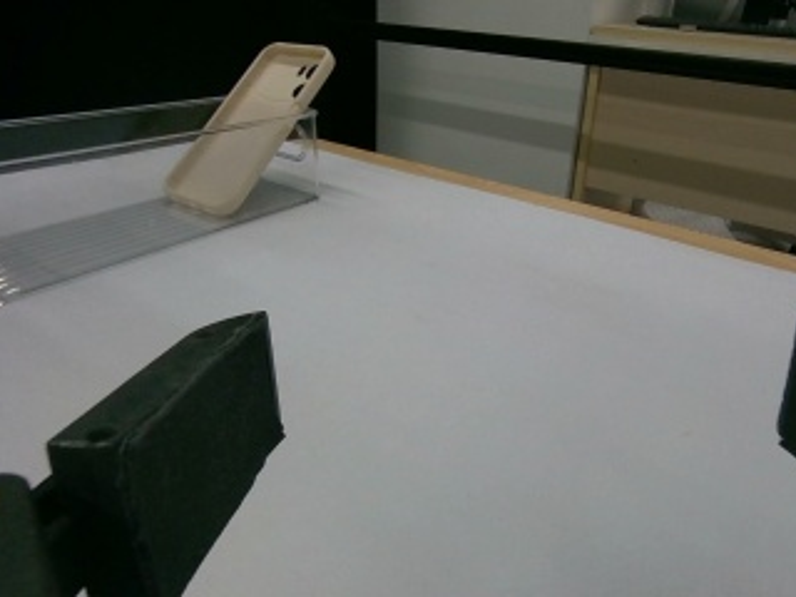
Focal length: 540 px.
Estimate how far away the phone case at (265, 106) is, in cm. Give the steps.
Real span ≈ 17.0 cm
Opposite edges: (191, 207), (311, 45)
Span in pixels = √((311 - 191)² + (207 - 45)²) = 202 px
Distance = focal length · real span / span in pixels = 540 · 17.0 / 202 = 45.4 cm
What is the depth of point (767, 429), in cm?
23.9
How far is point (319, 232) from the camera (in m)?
0.41
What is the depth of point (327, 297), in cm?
32.2
